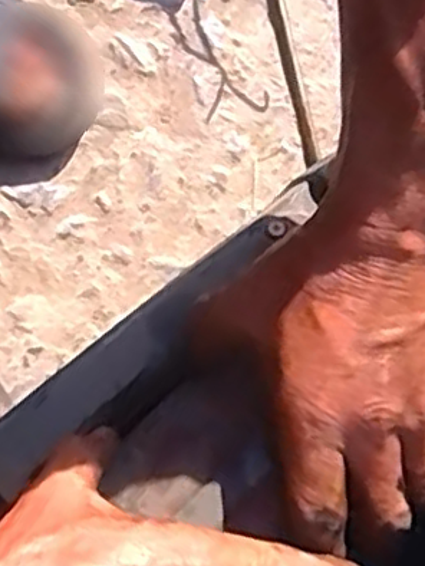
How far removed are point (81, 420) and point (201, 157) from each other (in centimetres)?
30.3

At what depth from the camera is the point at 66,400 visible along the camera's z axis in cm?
40.9

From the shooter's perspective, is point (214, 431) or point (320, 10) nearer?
point (214, 431)

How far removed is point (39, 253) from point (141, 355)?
247 millimetres

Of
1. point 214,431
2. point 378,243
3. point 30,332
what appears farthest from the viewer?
point 30,332

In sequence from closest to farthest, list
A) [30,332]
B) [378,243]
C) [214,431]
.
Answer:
[378,243], [214,431], [30,332]

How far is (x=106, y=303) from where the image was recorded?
2.075 ft

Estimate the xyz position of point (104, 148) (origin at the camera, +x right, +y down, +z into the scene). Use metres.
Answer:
(-0.085, -0.105, 0.645)

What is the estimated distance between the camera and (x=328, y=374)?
0.337 meters

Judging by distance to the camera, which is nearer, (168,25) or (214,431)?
(214,431)

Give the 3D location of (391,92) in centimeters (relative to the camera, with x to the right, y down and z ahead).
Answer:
(6.6, -7.0, 30.3)

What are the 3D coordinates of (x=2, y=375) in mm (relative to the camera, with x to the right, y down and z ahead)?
(-151, 65, 614)

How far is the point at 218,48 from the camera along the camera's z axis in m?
0.666

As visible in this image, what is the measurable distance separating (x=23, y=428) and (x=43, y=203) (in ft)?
0.870

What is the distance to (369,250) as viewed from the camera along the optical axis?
12.98 inches

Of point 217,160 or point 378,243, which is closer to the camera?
point 378,243

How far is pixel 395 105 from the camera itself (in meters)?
0.304

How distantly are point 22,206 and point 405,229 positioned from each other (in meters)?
0.377

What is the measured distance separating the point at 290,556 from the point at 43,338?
32.1 centimetres

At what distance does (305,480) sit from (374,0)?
18.7 centimetres

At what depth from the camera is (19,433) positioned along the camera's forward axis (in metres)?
0.405

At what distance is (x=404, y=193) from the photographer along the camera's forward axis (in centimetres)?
31.8

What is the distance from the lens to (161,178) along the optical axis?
2.126 feet
